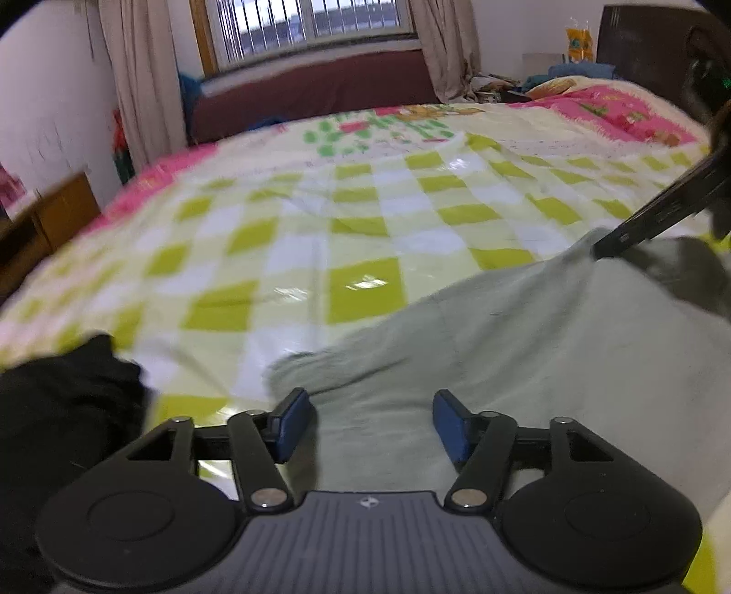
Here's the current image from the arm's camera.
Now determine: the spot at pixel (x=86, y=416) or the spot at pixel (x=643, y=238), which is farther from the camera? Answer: the spot at pixel (x=643, y=238)
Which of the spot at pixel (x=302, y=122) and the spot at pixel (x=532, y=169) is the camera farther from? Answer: the spot at pixel (x=302, y=122)
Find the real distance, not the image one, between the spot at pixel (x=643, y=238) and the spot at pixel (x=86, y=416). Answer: 382 mm
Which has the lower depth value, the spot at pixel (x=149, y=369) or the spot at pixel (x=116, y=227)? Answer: the spot at pixel (x=149, y=369)
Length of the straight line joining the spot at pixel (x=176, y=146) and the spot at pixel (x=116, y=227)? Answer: 1712 mm
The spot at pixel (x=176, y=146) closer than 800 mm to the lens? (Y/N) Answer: N
